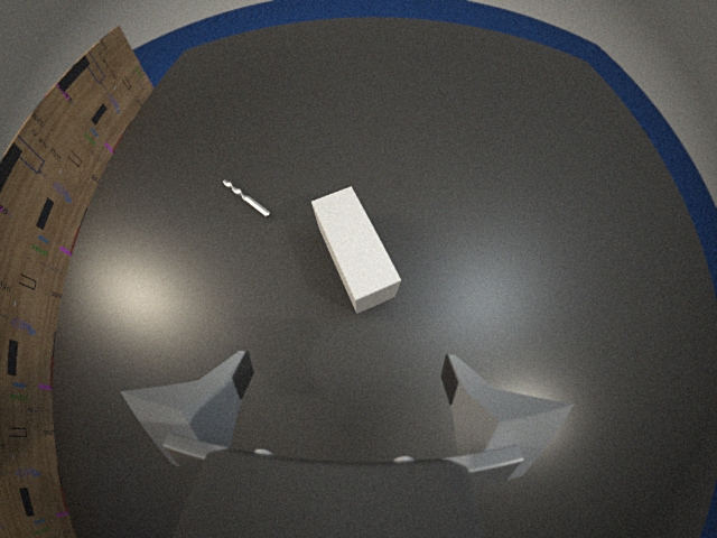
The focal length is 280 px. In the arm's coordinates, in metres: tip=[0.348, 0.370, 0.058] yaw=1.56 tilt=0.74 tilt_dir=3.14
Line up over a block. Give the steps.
Block: pixel (356, 249)
Going straight down, the gripper lands at: (352, 368)
Gap right in the picture ~ 0.002 m
Gap up in the picture ~ 0.072 m
Picture right, in the arm's axes = (cos(yaw), sin(yaw)) = (cos(1.56), sin(1.56)) = (0.011, 1.000)
Picture up, in the arm's axes = (-sin(yaw), cos(yaw)) = (-1.000, 0.011)
Move = gap right * picture right + gap up * picture up = 0.002 * (0.011, 1.000) + 0.072 * (-1.000, 0.011) = (-0.072, 0.003) m
New position = tip + move = (0.348, 0.370) + (-0.072, 0.003) = (0.276, 0.373) m
Length of the move = sqrt((-0.072)**2 + 0.003**2) = 0.072 m
Already lined up (within 0.02 m)? 0.072 >= 0.02, so no
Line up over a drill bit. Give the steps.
Drill bit: pixel (249, 200)
Going straight down, the gripper lands at: (352, 368)
Gap right in the picture ~ -0.093 m
Gap up in the picture ~ 0.136 m
Picture right, in the arm's axes = (cos(yaw), sin(yaw)) = (cos(1.56), sin(1.56)) = (0.011, 1.000)
Picture up, in the arm's axes = (-sin(yaw), cos(yaw)) = (-1.000, 0.011)
Move = gap right * picture right + gap up * picture up = -0.093 * (0.011, 1.000) + 0.136 * (-1.000, 0.011) = (-0.137, -0.092) m
New position = tip + move = (0.348, 0.370) + (-0.137, -0.092) = (0.211, 0.278) m
Length of the move = sqrt((-0.137)**2 + (-0.092)**2) = 0.165 m
Already lined up (within 0.02 m)? 0.165 >= 0.02, so no
